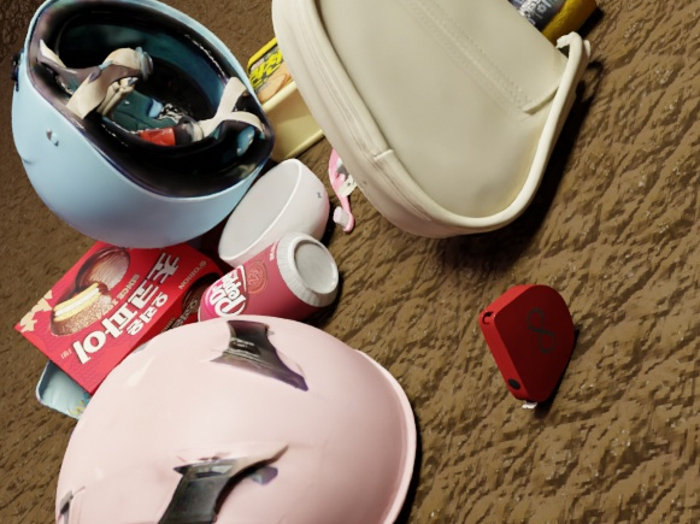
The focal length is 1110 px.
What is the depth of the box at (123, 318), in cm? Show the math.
Edge pixels: (39, 402), (193, 248)
True size: about 20.6 cm
Apparent size = sqrt((193 - 39)^2 + (402 - 248)^2) = 218 px
Distance = focal length * true size / apparent size = 1110 * 20.6 / 218 = 104.9 cm
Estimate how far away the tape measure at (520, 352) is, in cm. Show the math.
Edge pixels: (507, 289), (555, 391)
True size: about 6.2 cm
Apparent size = sqrt((555 - 507)^2 + (391 - 289)^2) = 113 px
Distance = focal length * true size / apparent size = 1110 * 6.2 / 113 = 60.9 cm
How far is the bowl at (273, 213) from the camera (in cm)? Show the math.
Edge pixels: (218, 242), (330, 205)
True size: about 10.0 cm
Apparent size = sqrt((330 - 218)^2 + (242 - 205)^2) = 118 px
Distance = focal length * true size / apparent size = 1110 * 10.0 / 118 = 94.1 cm
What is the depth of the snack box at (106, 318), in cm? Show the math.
Edge pixels: (61, 370), (186, 244)
True size: about 16.1 cm
Apparent size = sqrt((186 - 61)^2 + (370 - 244)^2) = 177 px
Distance = focal length * true size / apparent size = 1110 * 16.1 / 177 = 101.0 cm
